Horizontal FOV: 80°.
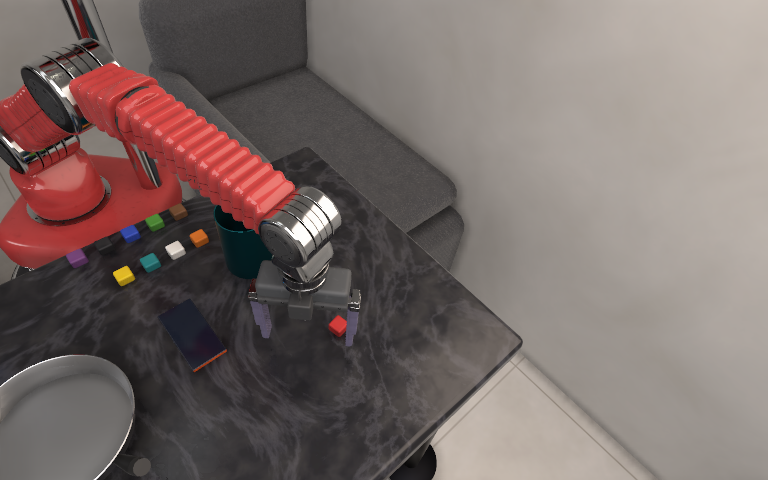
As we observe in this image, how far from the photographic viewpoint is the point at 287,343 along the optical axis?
81.5 cm

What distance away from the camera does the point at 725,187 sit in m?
1.005

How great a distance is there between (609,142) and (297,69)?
4.561ft

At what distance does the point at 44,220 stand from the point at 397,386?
873mm

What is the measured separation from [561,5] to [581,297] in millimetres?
861

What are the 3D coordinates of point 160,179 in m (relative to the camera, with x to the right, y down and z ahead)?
(-0.552, -0.149, 1.138)

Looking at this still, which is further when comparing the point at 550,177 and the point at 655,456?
the point at 655,456

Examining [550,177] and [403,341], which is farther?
[550,177]

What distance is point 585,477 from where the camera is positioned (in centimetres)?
159.2

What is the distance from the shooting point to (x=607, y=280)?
1.366 m

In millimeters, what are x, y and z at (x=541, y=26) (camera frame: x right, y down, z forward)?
(392, -531, 1147)

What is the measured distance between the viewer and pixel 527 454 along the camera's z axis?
1.623m

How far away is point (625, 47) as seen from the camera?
1.023 meters

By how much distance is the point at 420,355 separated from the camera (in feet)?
2.703

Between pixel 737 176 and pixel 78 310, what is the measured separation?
1.327 metres

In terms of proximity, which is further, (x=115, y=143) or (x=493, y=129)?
(x=115, y=143)

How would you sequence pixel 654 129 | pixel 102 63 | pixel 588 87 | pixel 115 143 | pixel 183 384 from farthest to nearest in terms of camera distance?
pixel 115 143 > pixel 588 87 > pixel 654 129 > pixel 183 384 > pixel 102 63

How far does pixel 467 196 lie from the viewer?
1.660m

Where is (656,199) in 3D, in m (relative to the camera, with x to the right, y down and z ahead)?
(0.671, -0.100, 1.135)

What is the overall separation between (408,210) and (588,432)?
1055mm

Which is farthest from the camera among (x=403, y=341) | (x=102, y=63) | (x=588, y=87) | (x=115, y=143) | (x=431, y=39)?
(x=115, y=143)

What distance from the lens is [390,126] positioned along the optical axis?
1807mm

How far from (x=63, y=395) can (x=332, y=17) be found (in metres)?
1.536
